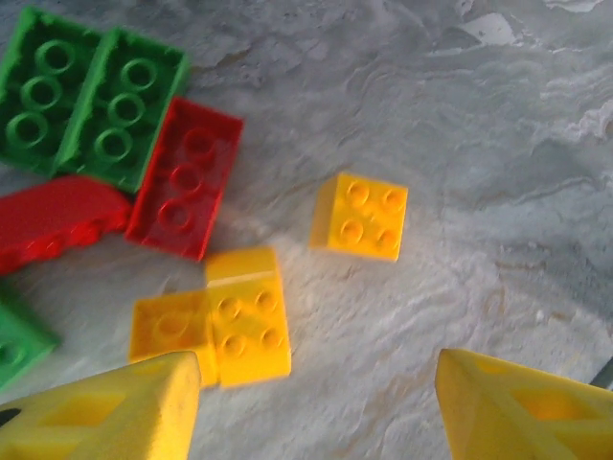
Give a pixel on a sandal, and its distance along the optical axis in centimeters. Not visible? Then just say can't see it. can't see it
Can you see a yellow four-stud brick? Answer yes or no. Yes.
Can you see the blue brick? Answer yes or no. No.
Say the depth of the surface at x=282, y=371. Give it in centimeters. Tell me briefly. Depth: 17.0 centimeters.
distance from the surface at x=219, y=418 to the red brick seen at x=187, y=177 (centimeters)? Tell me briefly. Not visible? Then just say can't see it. 11.3 centimeters or so.
